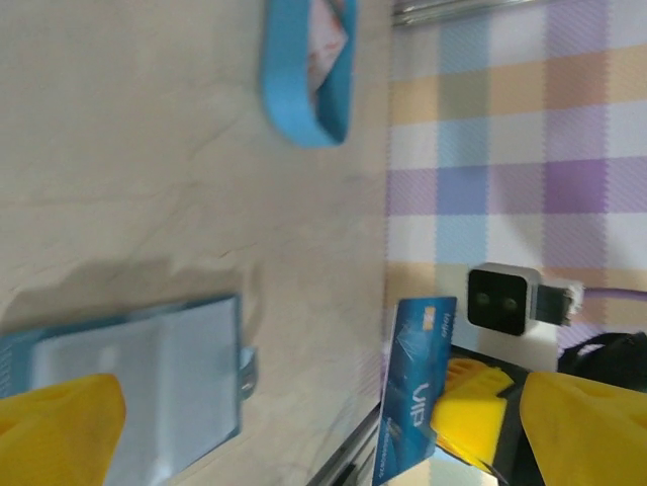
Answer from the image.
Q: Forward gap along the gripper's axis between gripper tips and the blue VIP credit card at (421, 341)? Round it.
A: about 8 cm
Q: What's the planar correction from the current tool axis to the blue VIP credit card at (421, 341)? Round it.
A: 5 cm to the right, 5 cm down
